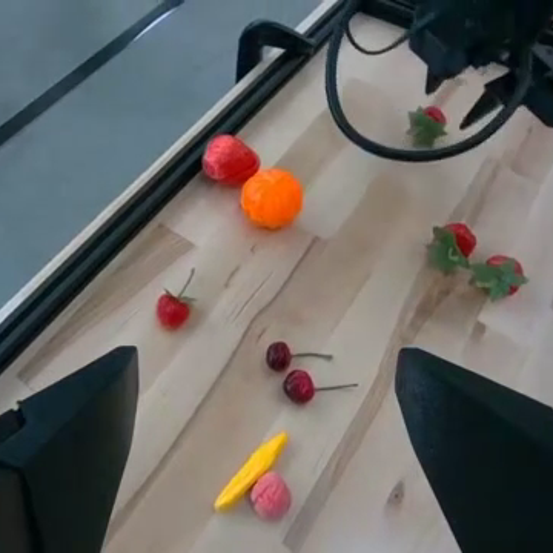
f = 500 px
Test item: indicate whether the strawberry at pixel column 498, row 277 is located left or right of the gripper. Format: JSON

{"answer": "right"}

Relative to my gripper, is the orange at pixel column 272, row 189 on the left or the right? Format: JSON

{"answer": "right"}

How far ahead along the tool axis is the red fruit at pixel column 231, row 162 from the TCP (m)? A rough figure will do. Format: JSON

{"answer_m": 0.35}

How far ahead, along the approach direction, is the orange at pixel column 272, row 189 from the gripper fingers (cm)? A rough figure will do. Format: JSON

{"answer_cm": 32}

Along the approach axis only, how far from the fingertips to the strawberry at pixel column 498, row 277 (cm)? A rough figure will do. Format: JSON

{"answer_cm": 27}

